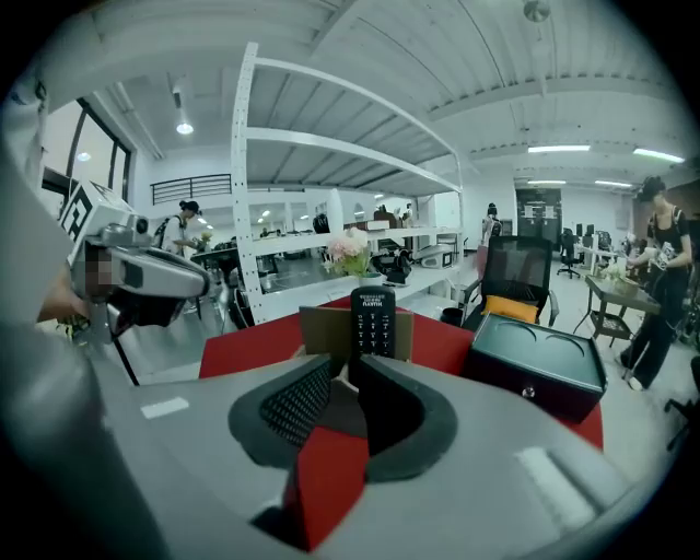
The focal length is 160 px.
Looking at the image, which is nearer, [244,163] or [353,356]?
[353,356]

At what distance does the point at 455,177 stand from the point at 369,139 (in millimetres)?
4176

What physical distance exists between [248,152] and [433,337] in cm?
94.0

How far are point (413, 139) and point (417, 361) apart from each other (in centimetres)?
169.3

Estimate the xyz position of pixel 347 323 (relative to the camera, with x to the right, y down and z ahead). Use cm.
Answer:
(0.0, 6.4, 21.5)

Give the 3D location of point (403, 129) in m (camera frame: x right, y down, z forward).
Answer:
(0.446, -1.158, 1.031)

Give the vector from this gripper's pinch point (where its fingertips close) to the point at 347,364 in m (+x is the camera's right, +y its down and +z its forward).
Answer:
(0.007, 0.063, 0.093)

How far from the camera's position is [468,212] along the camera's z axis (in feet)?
12.938

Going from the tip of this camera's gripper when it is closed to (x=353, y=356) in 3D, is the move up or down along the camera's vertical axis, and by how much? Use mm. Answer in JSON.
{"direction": "down", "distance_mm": 49}

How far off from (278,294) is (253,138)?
889 millimetres

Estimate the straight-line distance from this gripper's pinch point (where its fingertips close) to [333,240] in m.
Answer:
0.371

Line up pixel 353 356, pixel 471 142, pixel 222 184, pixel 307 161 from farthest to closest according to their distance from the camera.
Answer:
1. pixel 222 184
2. pixel 471 142
3. pixel 307 161
4. pixel 353 356

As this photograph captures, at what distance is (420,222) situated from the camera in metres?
1.968

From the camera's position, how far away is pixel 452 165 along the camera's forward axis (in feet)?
11.184

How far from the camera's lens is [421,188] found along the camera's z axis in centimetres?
142.0

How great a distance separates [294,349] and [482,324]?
423 millimetres

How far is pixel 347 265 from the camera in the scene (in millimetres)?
474

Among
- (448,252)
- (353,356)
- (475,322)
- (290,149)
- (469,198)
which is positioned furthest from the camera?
(469,198)

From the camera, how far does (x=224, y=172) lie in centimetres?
430.5

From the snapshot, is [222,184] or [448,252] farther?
[222,184]

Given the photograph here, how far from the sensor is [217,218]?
15.075ft

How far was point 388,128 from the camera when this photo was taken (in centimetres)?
102.8

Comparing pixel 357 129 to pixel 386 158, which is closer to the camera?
pixel 386 158

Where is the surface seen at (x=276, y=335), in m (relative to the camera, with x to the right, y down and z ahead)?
(-0.207, 0.177, 0.449)

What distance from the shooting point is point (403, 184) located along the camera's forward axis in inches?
51.23

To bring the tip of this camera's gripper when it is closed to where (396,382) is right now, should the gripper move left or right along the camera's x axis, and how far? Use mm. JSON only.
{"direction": "right", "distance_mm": 32}

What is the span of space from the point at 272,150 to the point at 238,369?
81.3 cm
